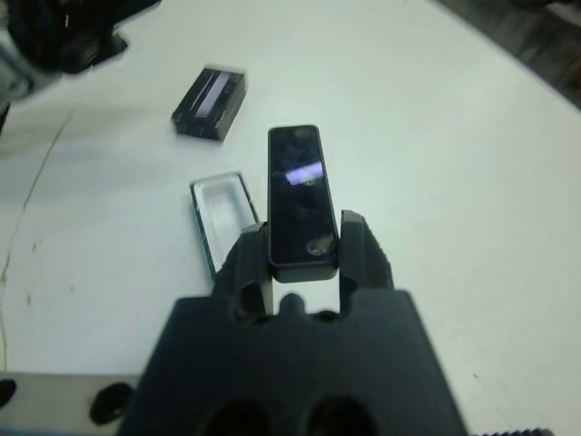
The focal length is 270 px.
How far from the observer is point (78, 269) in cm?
21.8

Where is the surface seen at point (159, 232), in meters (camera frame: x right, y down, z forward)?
(-0.125, -0.001, 0.241)

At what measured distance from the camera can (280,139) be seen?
0.444ft

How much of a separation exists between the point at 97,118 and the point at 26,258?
0.180 meters

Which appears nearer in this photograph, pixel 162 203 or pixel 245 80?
pixel 162 203

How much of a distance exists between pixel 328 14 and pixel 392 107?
10.88 inches

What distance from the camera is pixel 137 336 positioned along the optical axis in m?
0.196

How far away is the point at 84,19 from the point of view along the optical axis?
0.604 ft

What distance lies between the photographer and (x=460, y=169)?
0.308 meters

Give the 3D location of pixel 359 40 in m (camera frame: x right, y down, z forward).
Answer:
(0.099, -0.320, 0.445)

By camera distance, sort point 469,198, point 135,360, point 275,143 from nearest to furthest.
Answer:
1. point 275,143
2. point 135,360
3. point 469,198

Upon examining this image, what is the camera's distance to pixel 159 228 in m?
0.243

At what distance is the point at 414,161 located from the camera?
1.016 feet

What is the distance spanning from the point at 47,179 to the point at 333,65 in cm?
38.5

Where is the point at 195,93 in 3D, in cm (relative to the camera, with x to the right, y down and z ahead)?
(-11.9, -16.1, 30.9)

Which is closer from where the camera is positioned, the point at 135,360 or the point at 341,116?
the point at 135,360

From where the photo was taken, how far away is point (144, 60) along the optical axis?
0.380m

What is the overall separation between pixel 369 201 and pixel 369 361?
0.789 ft

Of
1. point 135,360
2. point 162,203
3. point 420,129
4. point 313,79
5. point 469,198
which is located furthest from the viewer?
point 313,79

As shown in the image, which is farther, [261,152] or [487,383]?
[261,152]

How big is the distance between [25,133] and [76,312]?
0.240m

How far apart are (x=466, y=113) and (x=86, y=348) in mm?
481

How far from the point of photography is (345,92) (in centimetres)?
36.9
